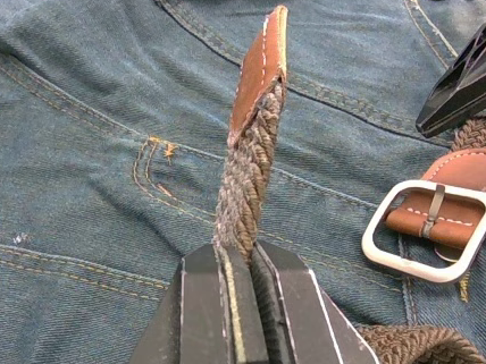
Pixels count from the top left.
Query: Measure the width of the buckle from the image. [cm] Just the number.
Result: 4.3
